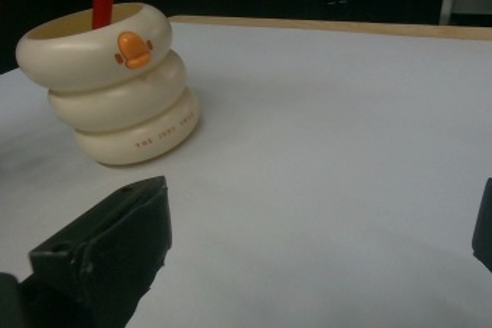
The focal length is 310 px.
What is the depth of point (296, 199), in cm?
19.8
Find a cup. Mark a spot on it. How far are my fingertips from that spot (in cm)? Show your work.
Where the fingertips would meet: pixel (313, 189), depth ≈ 11.2 cm
Cup: pixel (111, 70), depth ≈ 19.8 cm
Ahead = object depth − fingertip depth = 19.8 − 11.2 = 8.6 cm
Right of the fingertips ≈ -12.2 cm
Down from the fingertips ≈ -7.1 cm
Distance = √(ahead² + right² + down²) = √(8.6² + (-12.2)² + (-7.1)²) = 16.5 cm
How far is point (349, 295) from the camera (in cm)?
14.7
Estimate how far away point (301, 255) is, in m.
0.167
